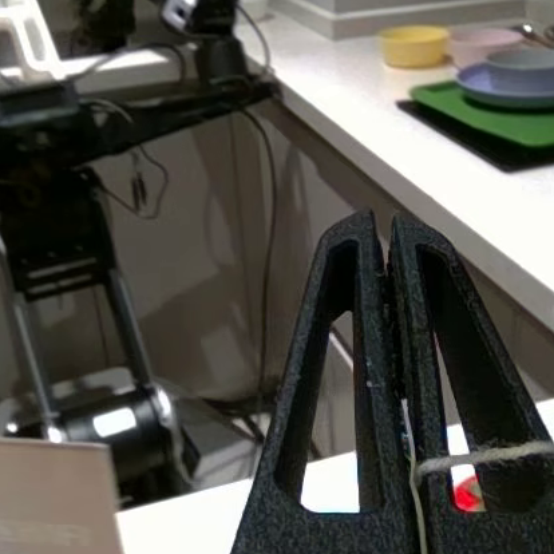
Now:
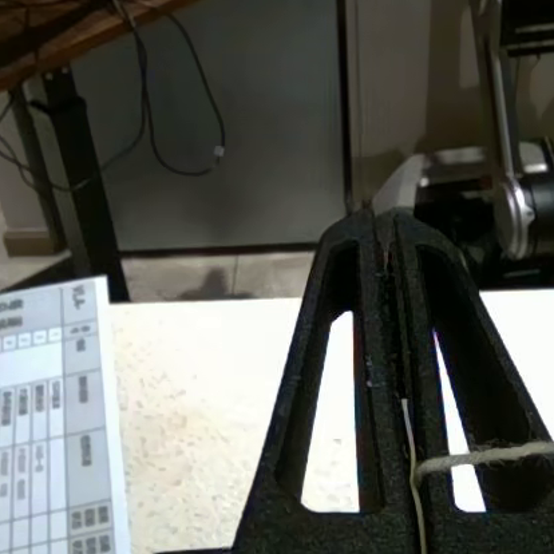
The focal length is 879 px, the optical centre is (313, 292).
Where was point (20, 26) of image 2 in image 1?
out of view
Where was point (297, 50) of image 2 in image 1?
out of view
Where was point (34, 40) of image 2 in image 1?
out of view
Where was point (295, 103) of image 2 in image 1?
out of view
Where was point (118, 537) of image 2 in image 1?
out of view
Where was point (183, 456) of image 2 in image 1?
out of view
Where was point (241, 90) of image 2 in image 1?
out of view
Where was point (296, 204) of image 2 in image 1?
out of view
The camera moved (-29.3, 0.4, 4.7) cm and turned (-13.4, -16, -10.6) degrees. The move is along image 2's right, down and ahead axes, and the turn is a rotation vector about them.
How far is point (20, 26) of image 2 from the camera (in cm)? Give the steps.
Same point in image 1: out of view, so can't triangulate
Depth by eye ≈ 92.8 cm
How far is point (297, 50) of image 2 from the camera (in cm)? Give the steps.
Same point in image 1: out of view, so can't triangulate
Depth by eye ≈ 167.3 cm
